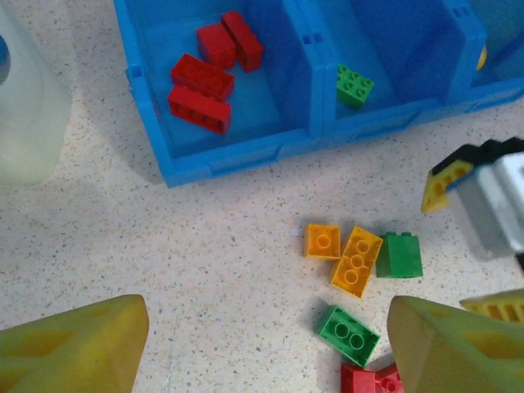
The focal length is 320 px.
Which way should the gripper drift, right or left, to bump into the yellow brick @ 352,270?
Right.
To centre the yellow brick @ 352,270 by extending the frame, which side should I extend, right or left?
Right.
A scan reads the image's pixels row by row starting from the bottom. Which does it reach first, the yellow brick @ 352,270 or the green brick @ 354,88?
The yellow brick.
